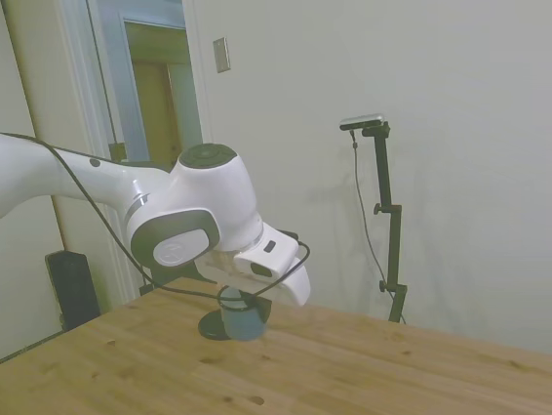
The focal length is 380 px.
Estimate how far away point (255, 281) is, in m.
0.591
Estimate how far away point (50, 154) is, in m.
0.463
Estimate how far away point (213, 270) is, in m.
0.641
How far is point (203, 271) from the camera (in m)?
0.663
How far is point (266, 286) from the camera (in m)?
0.582
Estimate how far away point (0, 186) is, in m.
0.375
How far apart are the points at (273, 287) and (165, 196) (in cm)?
21.7
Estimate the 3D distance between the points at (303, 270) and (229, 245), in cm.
11.8
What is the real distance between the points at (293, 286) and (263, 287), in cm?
6.4
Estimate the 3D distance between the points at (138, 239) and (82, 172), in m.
0.125
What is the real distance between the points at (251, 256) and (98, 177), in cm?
23.2
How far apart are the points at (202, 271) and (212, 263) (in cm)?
4.4
